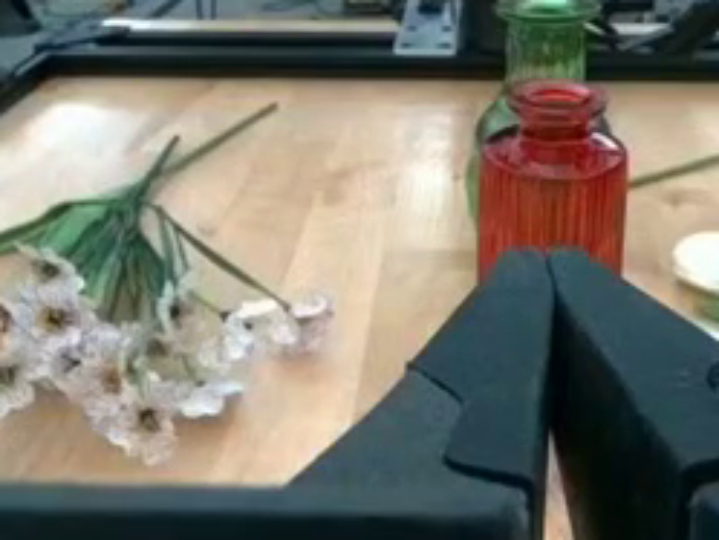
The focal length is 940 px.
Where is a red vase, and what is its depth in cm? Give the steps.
Position in the image: (555, 166)
Endpoints: (480, 179), (625, 179)
Size in pixels = 625 − 480 = 145 px
Real size ≈ 5.0 cm
Depth = focal length × real size ÷ size in pixels = 940 × 5.0 ÷ 145 = 32.4 cm
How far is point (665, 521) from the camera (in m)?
0.07
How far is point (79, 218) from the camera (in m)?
0.50
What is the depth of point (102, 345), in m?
0.35
